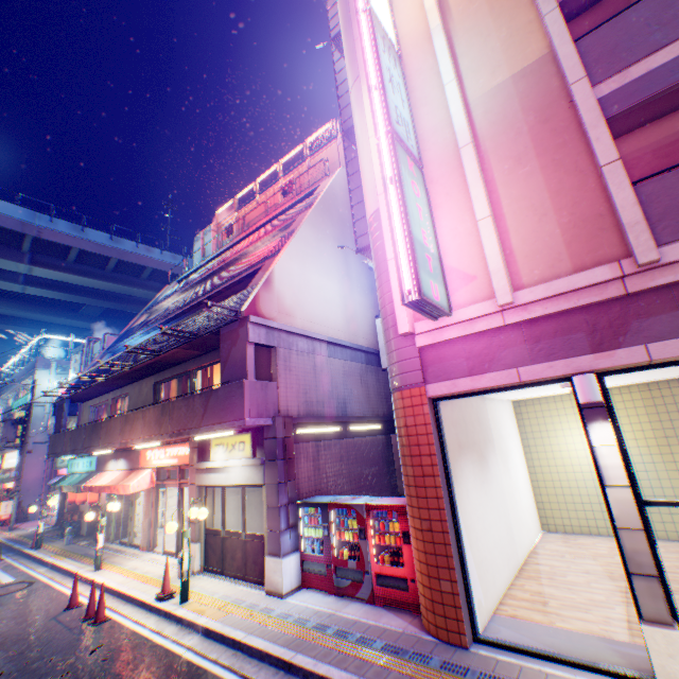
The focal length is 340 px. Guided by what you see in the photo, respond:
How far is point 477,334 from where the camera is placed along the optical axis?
654 cm

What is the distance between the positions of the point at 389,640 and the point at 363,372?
28.9ft

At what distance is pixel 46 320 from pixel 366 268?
181 ft

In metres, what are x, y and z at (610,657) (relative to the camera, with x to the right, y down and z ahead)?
(4.16, 4.88, 5.21)

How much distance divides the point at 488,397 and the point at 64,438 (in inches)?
815

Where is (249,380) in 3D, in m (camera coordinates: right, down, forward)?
(-2.49, 1.13, 9.42)

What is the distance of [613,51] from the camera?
5.74 meters

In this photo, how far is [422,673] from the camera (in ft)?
17.2

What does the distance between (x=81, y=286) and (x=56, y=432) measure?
29.1 m

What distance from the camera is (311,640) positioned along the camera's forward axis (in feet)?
21.1

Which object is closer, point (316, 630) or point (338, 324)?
point (316, 630)

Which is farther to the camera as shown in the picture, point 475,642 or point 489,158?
point 489,158

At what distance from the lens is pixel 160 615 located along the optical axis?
8.47 meters

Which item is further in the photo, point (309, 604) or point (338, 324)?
point (338, 324)

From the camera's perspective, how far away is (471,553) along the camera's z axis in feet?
22.3

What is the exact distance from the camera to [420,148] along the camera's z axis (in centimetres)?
805

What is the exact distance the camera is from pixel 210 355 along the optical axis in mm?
12969

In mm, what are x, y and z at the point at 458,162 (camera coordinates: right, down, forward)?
(2590, -3833, 7367)

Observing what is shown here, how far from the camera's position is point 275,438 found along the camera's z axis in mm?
9492

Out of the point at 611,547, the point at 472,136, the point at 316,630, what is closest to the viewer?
the point at 316,630

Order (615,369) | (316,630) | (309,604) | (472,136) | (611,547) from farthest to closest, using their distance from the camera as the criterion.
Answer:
(611,547), (309,604), (472,136), (316,630), (615,369)

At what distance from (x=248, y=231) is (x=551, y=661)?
874 inches

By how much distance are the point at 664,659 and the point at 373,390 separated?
10.5 meters
